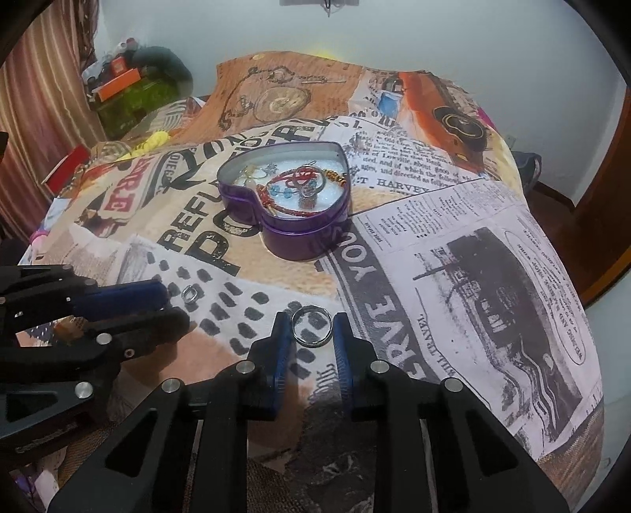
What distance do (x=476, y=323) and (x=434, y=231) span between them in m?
0.07

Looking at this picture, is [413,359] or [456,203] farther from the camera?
[456,203]

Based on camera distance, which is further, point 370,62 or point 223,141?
point 370,62

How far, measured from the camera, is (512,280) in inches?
5.01

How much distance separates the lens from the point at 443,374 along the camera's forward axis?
9.9cm

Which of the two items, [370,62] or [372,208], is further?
[370,62]

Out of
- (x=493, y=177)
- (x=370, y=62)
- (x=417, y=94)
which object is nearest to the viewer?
(x=493, y=177)

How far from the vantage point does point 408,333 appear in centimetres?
11.8

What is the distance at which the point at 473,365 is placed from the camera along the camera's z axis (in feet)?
0.33

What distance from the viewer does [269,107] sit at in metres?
0.46

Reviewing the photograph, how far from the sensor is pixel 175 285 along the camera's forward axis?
0.448 feet

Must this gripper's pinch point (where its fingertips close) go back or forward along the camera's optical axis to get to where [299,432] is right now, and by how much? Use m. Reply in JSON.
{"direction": "back", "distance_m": 0.045}

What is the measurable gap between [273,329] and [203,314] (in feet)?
0.16

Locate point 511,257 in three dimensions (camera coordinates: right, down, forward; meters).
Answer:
(0.157, -0.002, 0.138)

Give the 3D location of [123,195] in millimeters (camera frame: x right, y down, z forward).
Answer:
(-216, -77, 220)

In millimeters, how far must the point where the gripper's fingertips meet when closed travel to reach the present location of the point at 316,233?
54

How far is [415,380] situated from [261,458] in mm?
68

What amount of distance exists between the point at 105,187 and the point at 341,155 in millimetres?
300

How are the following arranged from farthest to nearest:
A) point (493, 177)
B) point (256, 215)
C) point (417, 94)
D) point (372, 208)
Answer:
point (417, 94) > point (493, 177) > point (372, 208) > point (256, 215)

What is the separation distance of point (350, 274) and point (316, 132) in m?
0.17

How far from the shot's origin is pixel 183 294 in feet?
0.43

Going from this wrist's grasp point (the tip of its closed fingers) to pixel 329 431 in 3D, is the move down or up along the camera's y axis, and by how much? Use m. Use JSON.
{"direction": "down", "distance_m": 0.034}

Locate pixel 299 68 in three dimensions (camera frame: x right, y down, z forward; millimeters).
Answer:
(-17, -478, 469)

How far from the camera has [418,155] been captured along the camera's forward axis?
0.22m

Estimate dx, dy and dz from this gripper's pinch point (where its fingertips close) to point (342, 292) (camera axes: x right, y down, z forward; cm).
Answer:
(1.9, -1.9, 0.6)

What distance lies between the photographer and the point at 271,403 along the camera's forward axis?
6.4 centimetres

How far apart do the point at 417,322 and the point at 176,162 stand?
299 millimetres
